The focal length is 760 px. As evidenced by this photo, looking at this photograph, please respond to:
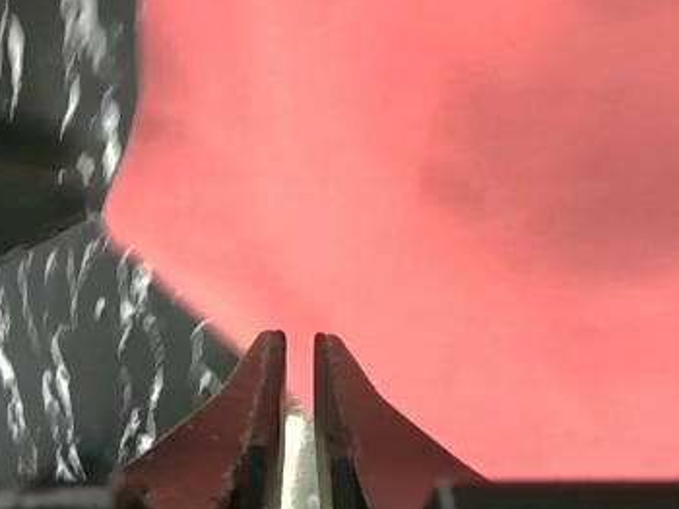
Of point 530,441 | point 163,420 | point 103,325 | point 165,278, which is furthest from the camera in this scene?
point 103,325

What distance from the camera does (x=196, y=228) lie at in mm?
289

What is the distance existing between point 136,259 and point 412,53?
0.542 feet

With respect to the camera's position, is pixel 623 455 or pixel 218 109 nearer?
pixel 623 455

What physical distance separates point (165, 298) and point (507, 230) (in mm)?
164

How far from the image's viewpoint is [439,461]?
8.6 cm

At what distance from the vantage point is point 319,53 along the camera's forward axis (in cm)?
23.1

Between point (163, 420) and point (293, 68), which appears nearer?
point (163, 420)

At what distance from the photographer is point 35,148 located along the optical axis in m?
0.24

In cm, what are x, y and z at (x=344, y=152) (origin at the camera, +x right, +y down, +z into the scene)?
(0.1, -3.2, 23.7)

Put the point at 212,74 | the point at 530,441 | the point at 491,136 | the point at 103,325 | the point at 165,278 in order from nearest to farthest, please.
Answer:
the point at 491,136, the point at 530,441, the point at 212,74, the point at 165,278, the point at 103,325

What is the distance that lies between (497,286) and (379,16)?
0.08m

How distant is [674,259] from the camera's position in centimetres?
18.8

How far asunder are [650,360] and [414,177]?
0.266ft

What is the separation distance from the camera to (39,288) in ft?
1.25

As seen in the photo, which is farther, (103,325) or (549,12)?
(103,325)

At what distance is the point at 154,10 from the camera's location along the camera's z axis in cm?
27.6

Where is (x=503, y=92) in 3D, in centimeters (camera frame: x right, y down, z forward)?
(4.3, -4.2, 20.0)

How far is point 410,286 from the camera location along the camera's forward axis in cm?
23.8

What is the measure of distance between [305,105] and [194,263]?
0.09 metres

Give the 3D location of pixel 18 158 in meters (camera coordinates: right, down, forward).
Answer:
(-0.092, -0.027, 0.213)

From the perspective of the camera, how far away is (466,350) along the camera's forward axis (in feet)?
0.76

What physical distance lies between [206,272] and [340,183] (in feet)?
0.25
